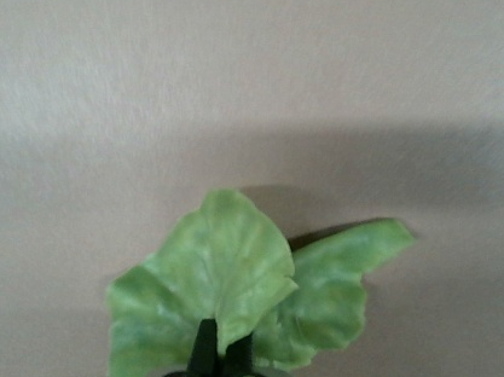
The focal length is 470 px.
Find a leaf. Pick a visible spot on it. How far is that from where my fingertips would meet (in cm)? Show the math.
Where the fingertips would meet: at (225, 362), depth ~ 16.4 cm
Leaf: at (322, 315), depth ~ 15.6 cm
Forward = object depth - fingertip depth = 15.6 - 16.4 = -0.8 cm
Right of the fingertips ~ 3.3 cm
Down from the fingertips ~ -1.9 cm
Distance = sqrt(forward**2 + right**2 + down**2) = sqrt((-0.8)**2 + 3.3**2 + (-1.9)**2) = 3.9 cm
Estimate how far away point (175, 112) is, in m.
0.161
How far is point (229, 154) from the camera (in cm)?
16.3
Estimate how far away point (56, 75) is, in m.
0.161
